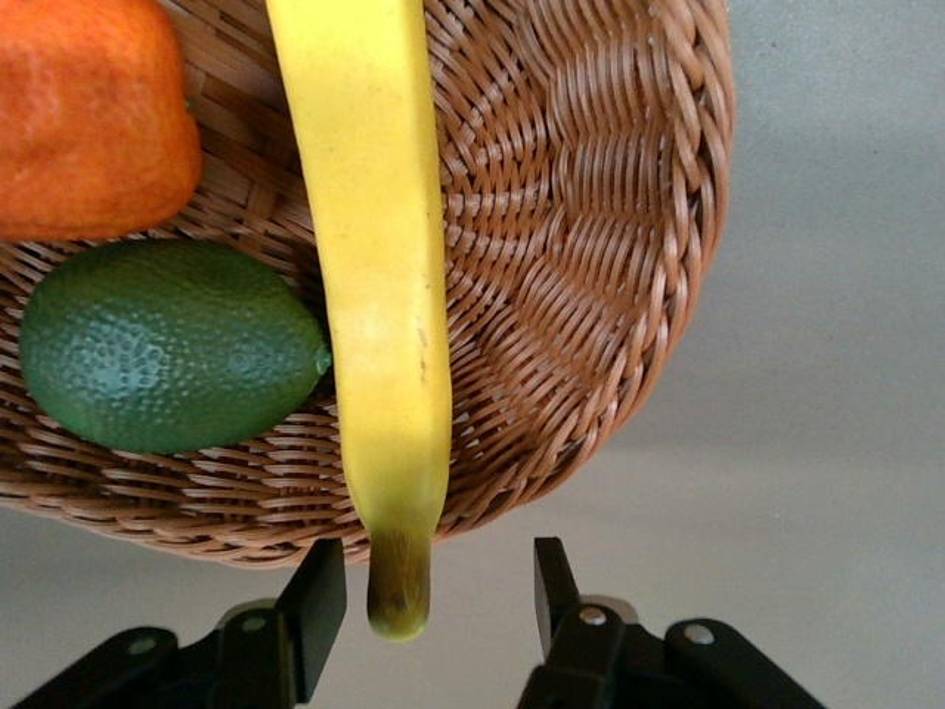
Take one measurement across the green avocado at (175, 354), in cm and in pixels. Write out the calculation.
Physical size ≈ 6.3 cm
Edge pixels: (175, 240), (175, 454)
Size in the image = 454 - 240 = 214 px
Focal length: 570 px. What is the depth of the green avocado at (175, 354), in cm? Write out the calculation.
Depth = focal length * physical size / size in the image = 570 * 6.3 / 214 = 16.8 cm
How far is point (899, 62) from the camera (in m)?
0.198
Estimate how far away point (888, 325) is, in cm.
24.5
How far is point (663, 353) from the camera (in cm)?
16.0
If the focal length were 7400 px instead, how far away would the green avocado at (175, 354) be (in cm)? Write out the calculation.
Depth = focal length * physical size / size in the image = 7400 * 6.3 / 214 = 217.9 cm
